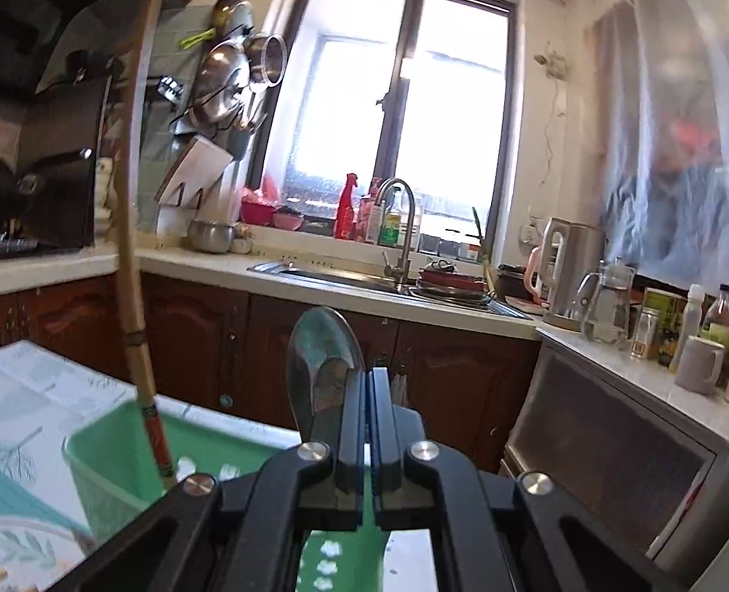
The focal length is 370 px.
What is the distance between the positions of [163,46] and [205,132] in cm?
39.6

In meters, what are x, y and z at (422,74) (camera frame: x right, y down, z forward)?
(0.298, -1.143, 1.623)

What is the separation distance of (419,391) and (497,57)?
1.788 meters

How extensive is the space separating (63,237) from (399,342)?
0.987 meters

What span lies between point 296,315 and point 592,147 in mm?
1476

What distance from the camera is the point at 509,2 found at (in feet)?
4.918

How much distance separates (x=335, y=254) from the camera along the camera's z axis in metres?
1.547

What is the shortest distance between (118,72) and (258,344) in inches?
41.49

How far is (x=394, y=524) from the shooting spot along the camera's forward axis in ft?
0.211

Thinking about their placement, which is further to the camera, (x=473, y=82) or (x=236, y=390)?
(x=473, y=82)

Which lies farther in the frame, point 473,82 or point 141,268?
point 473,82

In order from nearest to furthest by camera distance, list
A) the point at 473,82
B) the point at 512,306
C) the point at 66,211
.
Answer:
the point at 66,211
the point at 512,306
the point at 473,82

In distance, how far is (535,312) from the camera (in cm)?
122.8

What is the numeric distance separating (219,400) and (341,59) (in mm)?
1681

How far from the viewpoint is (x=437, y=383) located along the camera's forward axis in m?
1.013

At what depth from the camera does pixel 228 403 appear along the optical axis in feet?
3.171

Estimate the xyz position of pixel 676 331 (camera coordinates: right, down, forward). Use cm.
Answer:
(83.2, 10.4, 70.8)

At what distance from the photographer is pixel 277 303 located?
0.935 m

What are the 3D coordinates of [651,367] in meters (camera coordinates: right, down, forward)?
(0.721, 0.186, 0.699)

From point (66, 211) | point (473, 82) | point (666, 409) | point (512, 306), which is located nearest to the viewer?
point (666, 409)

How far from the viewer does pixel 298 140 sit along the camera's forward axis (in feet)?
5.423

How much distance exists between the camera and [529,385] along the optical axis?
103.5cm

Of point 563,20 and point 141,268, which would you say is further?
point 563,20
